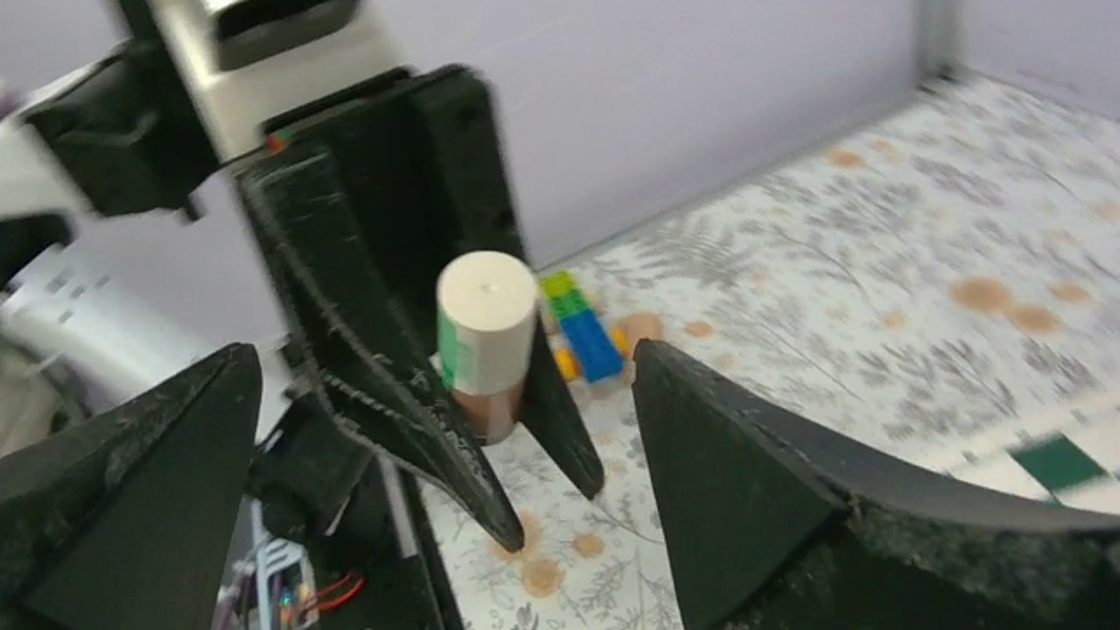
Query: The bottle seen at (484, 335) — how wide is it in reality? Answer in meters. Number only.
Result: 0.023
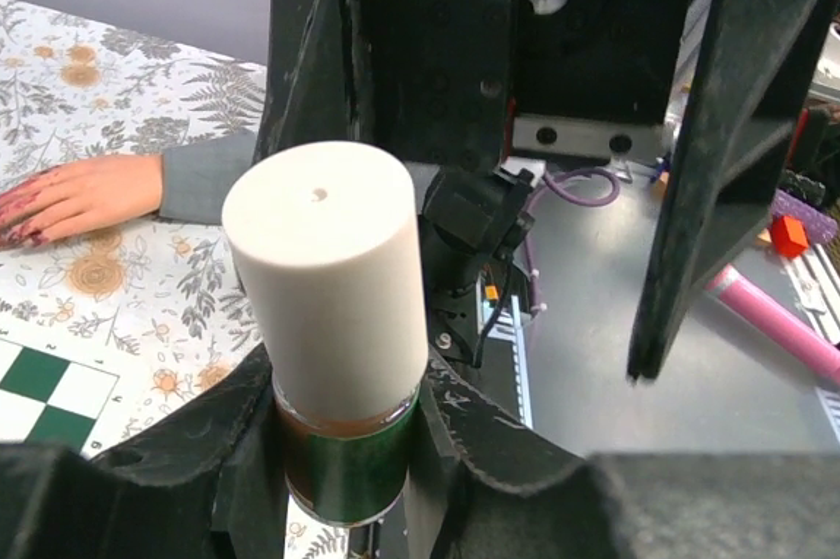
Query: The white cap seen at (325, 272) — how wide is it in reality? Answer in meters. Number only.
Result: 0.021
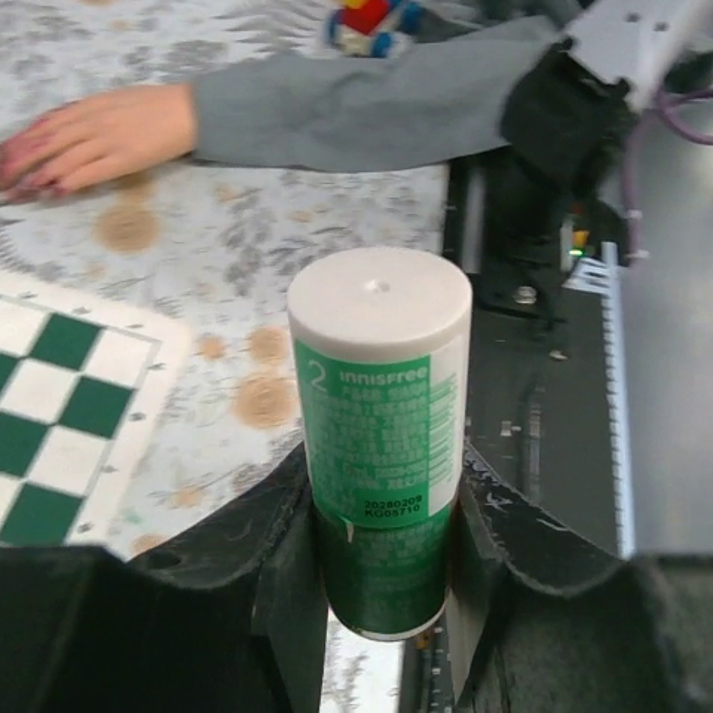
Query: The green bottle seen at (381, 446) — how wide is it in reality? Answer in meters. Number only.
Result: 0.022
